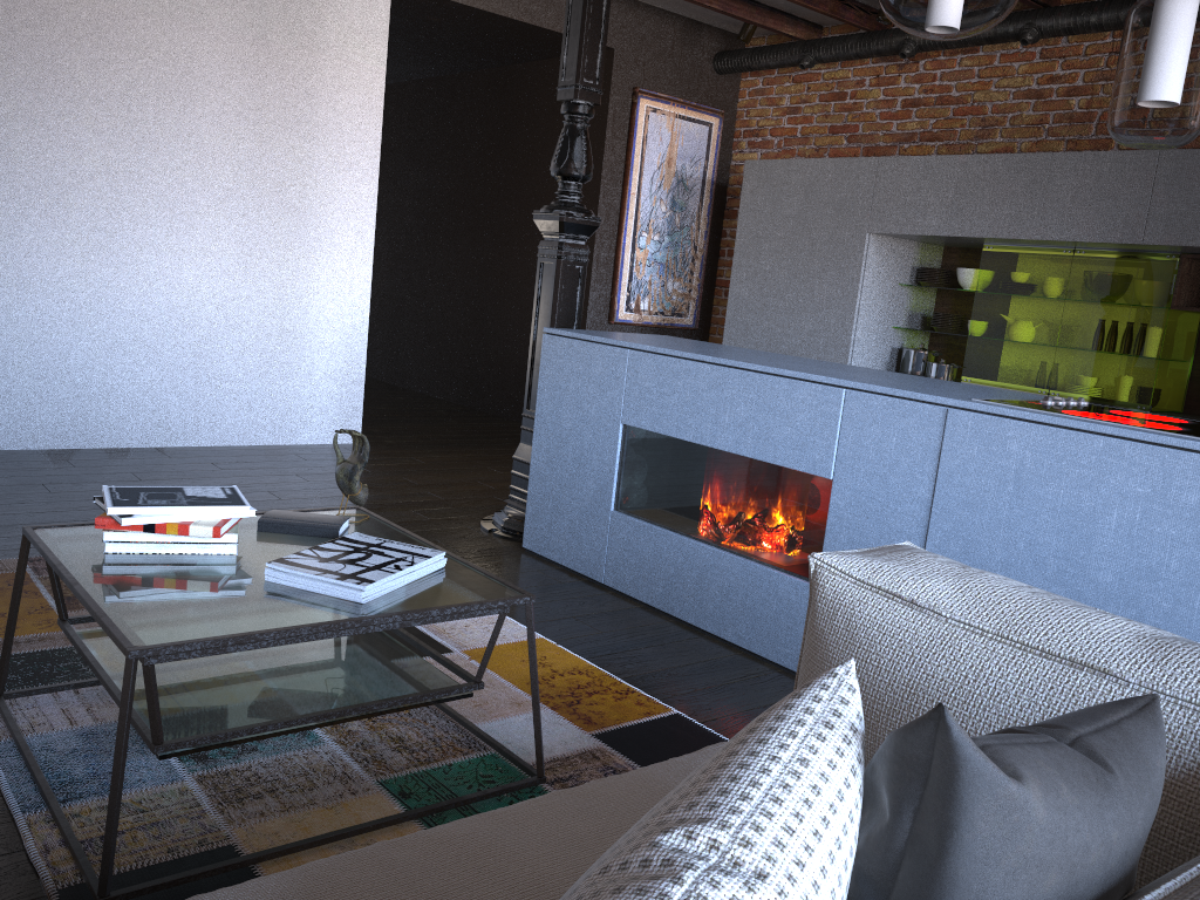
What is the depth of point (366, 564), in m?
2.053
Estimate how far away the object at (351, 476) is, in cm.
246.9
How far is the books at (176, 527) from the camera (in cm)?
213.0
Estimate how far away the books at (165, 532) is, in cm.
215.6
